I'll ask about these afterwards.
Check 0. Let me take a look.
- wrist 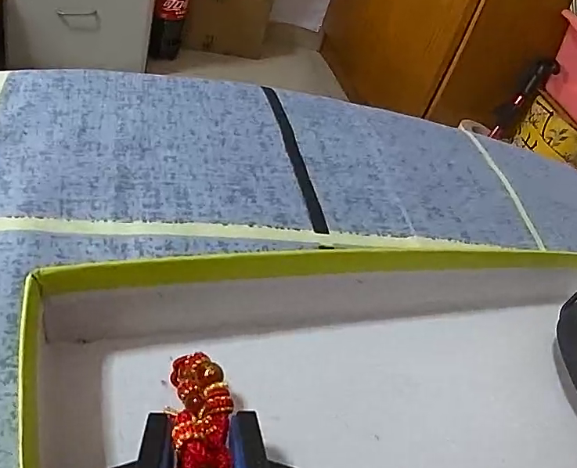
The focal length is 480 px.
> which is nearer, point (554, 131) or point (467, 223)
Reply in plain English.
Point (467, 223) is closest.
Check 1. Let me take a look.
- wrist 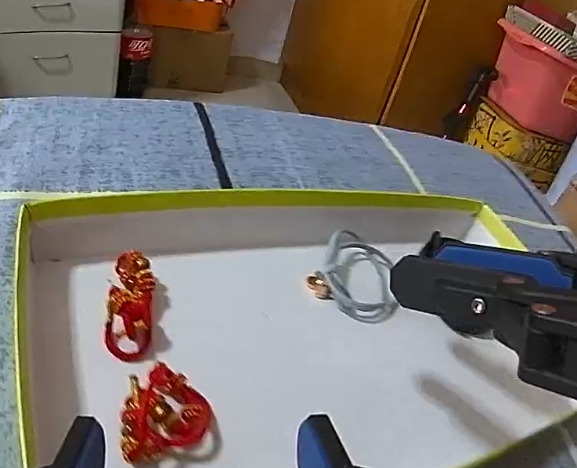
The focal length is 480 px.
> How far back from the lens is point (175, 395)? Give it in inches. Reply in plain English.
Approximately 6.4 inches.
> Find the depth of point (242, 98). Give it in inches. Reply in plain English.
The camera is 65.3 inches from point (242, 98).
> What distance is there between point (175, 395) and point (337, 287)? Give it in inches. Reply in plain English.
About 3.9 inches, straight-line.
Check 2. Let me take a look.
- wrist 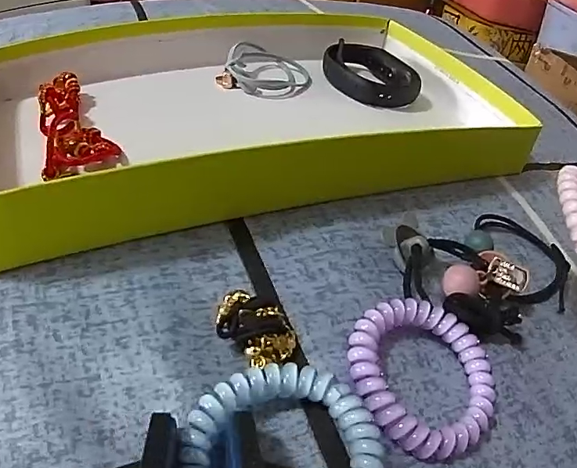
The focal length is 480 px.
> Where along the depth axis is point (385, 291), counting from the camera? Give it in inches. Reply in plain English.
About 6.7 inches.
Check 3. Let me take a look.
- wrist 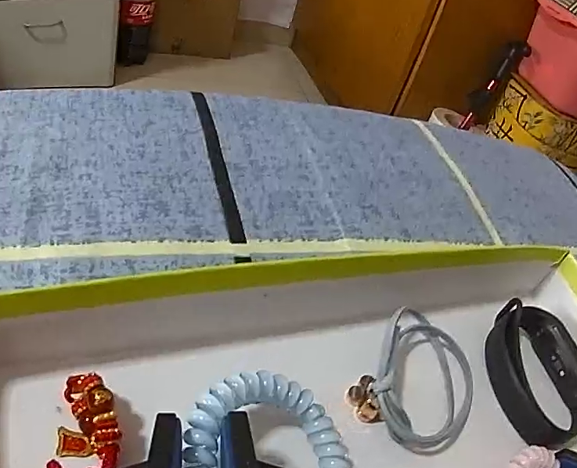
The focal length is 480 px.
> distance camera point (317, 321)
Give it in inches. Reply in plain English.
That's 6.7 inches.
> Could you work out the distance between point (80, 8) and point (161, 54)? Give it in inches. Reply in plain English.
I'd say 16.0 inches.
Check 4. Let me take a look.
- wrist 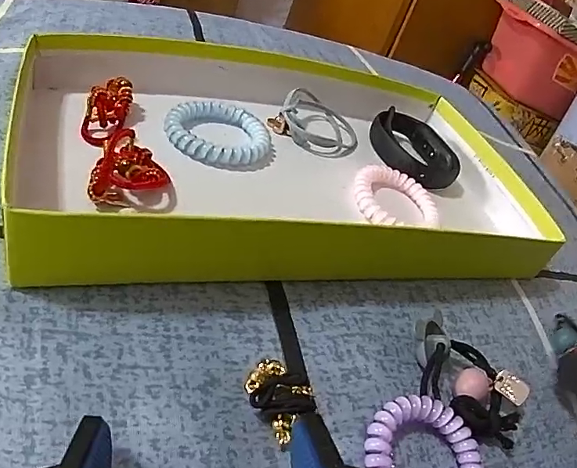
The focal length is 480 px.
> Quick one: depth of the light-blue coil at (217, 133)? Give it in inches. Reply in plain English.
About 9.6 inches.
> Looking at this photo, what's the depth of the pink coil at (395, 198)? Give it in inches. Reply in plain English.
The depth is 10.2 inches.
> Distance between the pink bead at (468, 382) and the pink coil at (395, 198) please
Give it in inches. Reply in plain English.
My estimate is 4.6 inches.
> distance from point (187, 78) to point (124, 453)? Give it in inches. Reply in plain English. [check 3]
53.5 inches or so.
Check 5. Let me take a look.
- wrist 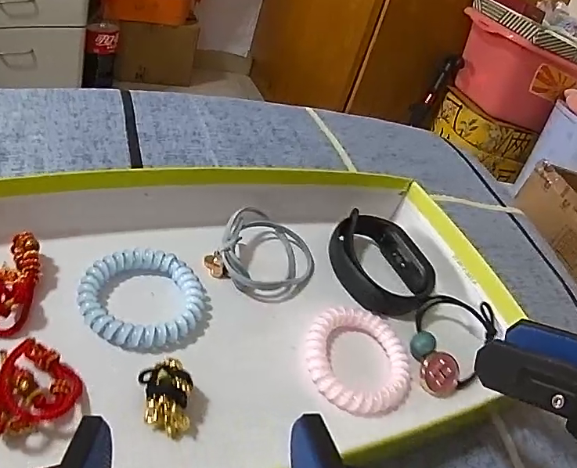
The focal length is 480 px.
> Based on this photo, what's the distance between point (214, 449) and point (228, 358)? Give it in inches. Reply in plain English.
Looks like 1.7 inches.
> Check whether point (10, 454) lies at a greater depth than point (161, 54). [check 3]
no
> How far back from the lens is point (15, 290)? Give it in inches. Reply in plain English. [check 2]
5.6 inches, roughly.
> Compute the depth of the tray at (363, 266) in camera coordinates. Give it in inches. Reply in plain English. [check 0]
That's 6.4 inches.
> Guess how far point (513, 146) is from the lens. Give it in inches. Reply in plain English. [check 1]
The camera is 40.9 inches from point (513, 146).
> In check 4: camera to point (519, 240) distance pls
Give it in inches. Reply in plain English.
Depth: 8.8 inches.
